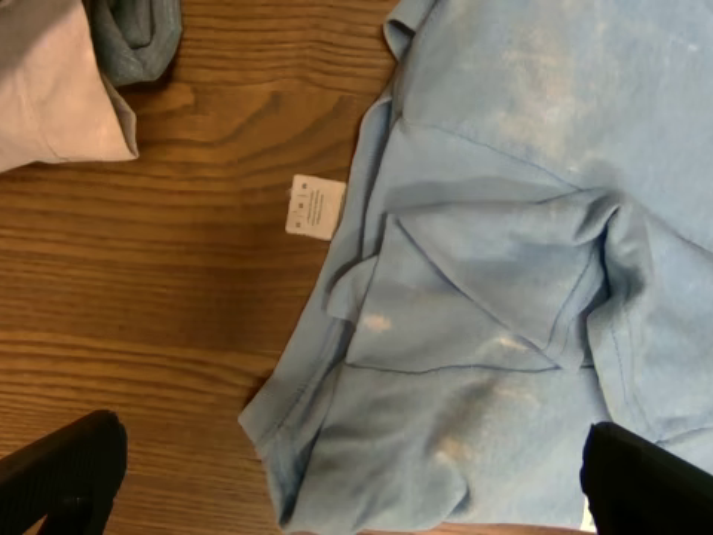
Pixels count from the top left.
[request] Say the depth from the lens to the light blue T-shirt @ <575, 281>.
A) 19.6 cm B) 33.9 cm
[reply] A)
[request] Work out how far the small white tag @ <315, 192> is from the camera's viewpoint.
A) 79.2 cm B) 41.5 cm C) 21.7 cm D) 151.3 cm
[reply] C)
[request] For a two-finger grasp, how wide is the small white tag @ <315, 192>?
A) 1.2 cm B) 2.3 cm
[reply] B)
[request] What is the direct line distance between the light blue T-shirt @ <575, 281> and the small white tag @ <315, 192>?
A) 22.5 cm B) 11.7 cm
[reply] B)
